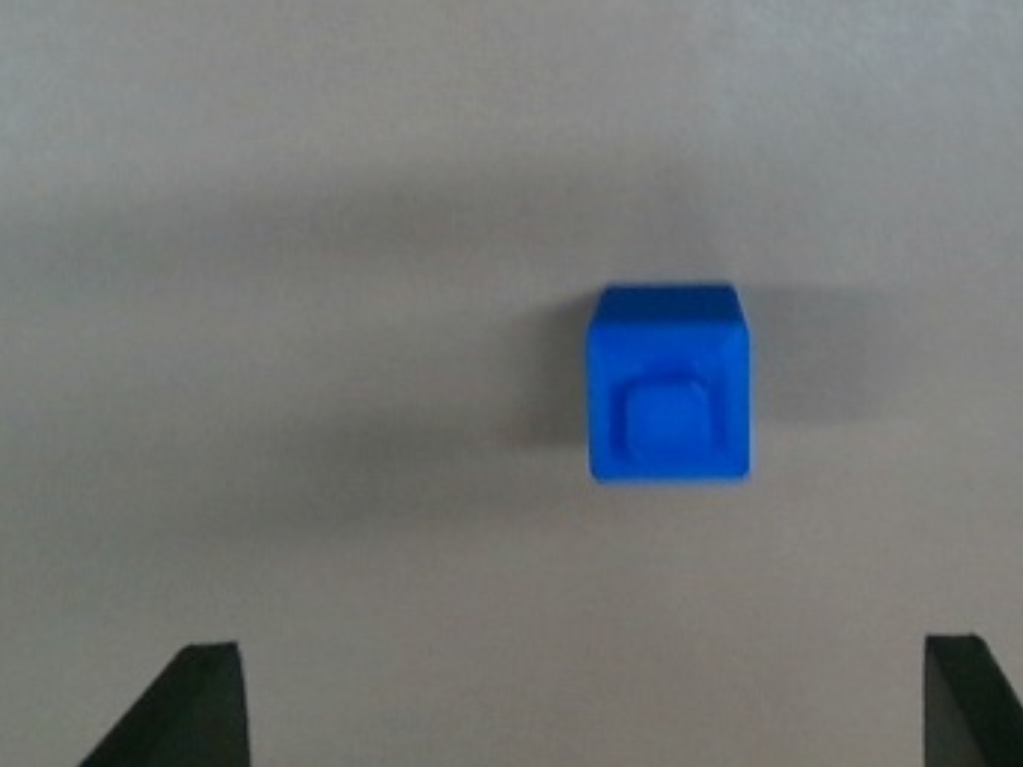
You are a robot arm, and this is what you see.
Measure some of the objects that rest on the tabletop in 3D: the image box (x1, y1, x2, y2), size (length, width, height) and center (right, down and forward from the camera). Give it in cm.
blue block: [586, 282, 752, 482]; [4.6, 4.4, 7.9]; [4.8, -0.5, 35.0] cm

